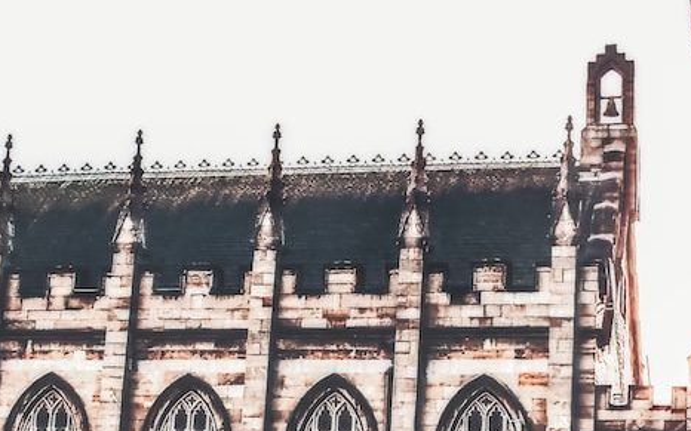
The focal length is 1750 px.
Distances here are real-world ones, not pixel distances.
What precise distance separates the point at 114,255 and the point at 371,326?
5.83 meters

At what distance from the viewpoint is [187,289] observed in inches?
1426

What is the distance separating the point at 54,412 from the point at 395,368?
294 inches

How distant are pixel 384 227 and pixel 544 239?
3.61 m

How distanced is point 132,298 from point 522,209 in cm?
847

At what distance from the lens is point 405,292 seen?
113ft

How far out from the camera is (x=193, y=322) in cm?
3590

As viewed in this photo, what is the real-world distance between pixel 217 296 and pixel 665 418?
9492mm

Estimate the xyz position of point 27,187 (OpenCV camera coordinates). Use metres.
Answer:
(-7.57, -0.67, 42.29)

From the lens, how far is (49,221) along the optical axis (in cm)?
4085

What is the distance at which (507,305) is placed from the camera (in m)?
34.1

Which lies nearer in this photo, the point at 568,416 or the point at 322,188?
the point at 568,416

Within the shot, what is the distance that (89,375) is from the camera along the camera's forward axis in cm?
3652

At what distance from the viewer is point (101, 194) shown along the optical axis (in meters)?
41.4

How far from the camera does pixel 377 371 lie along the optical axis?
34.7 meters

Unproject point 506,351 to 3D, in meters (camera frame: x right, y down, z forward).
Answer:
(3.15, 2.67, 34.02)

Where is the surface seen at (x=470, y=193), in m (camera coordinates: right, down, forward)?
(2.76, -0.49, 38.34)

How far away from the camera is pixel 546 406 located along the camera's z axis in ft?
110

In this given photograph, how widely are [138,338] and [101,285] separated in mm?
1994
